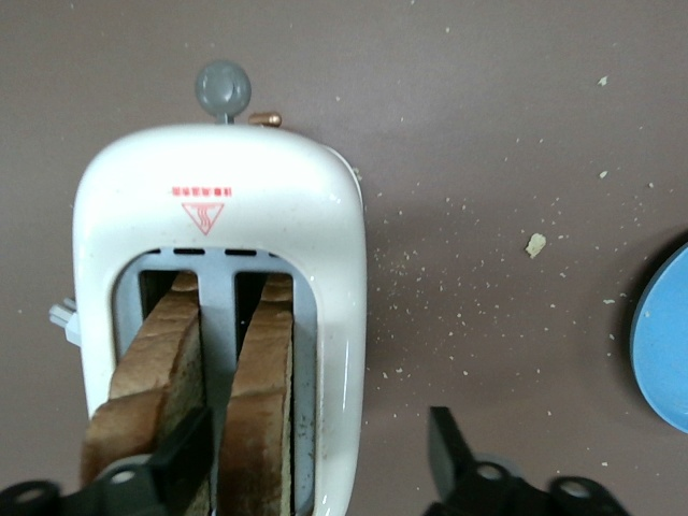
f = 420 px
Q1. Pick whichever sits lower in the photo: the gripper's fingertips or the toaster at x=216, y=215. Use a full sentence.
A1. The gripper's fingertips are lower in the photo.

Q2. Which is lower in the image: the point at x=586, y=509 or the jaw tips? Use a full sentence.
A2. The point at x=586, y=509 is lower in the image.

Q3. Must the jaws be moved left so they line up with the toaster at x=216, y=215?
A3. yes

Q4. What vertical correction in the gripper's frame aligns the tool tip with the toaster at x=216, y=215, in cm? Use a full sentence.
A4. The TCP, moving up or down in gripper coordinates to center on the toaster at x=216, y=215, needs to go 8.1 cm up.

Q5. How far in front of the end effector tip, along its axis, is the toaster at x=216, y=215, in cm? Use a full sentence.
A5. For the fingertips to be even with the toaster at x=216, y=215, the arm must advance 1.1 cm.

